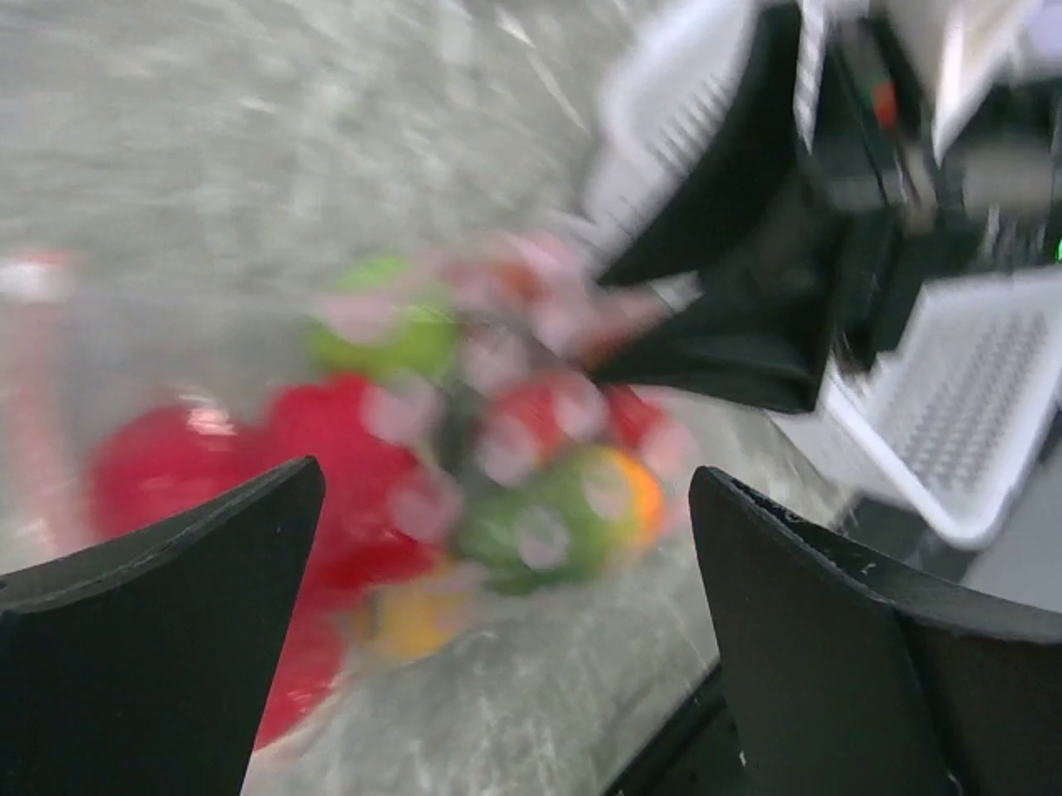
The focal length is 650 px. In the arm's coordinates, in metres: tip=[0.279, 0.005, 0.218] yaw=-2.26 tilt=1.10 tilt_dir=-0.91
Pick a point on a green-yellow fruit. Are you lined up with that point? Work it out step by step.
Green-yellow fruit: pixel (418, 344)
Spot straight below the gripper: (403, 494)
Offset right in the picture ≈ 0.004 m
Offset up in the picture ≈ 0.061 m
Picture right, in the arm's axes = (cos(yaw), sin(yaw)) = (cos(-2.26), sin(-2.26)) = (-0.636, -0.772)
Picture up, in the arm's axes = (-sin(yaw), cos(yaw)) = (0.772, -0.636)
Move = offset right × picture right + offset up × picture up = 0.004 × (-0.636, -0.772) + 0.061 × (0.772, -0.636) = (0.045, -0.042) m
New position = tip + move = (0.279, 0.005) + (0.045, -0.042) = (0.324, -0.037) m
Length of the move = √(0.045² + (-0.042)²) = 0.062 m
Lined up (within 0.02 m)? 0.062 ≥ 0.02, so no
